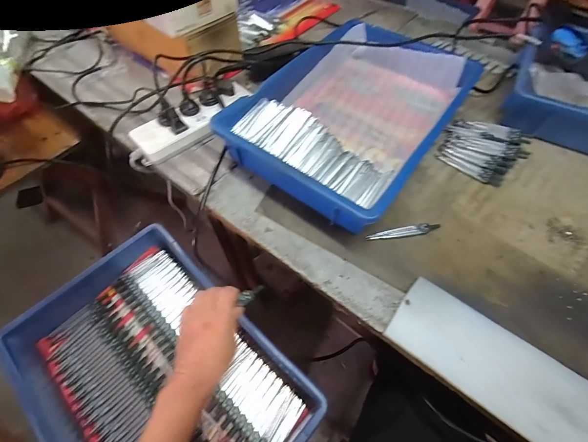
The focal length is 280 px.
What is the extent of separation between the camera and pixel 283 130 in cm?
42.4

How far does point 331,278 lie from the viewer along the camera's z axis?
37.9 centimetres

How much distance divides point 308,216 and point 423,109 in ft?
1.09

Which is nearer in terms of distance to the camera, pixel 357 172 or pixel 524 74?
pixel 357 172

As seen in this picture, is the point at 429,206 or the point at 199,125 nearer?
the point at 429,206

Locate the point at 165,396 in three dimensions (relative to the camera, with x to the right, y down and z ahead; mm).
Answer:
(-127, 175, 282)

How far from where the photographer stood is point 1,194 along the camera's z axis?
1157mm

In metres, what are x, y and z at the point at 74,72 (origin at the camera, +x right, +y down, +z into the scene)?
(-0.473, -0.320, 0.613)

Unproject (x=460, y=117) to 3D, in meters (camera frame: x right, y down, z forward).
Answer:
(0.326, -0.202, 0.555)

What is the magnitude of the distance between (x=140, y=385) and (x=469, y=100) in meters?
0.78

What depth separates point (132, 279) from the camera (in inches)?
20.73

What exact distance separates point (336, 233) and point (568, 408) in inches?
12.06

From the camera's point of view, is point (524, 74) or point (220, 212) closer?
point (220, 212)

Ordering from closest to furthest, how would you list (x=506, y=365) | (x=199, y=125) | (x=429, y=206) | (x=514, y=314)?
(x=506, y=365), (x=514, y=314), (x=429, y=206), (x=199, y=125)

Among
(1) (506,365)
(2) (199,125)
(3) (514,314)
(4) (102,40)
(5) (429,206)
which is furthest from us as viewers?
(4) (102,40)

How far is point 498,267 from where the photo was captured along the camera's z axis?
0.39 meters

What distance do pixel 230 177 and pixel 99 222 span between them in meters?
0.72

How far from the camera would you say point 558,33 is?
21.92 inches

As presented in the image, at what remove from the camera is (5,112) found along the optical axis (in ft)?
2.06

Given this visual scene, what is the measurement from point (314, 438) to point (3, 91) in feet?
3.55

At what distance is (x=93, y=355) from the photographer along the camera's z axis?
18.43 inches

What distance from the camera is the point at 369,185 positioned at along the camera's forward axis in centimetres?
41.3

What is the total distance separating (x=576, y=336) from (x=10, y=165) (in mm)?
998
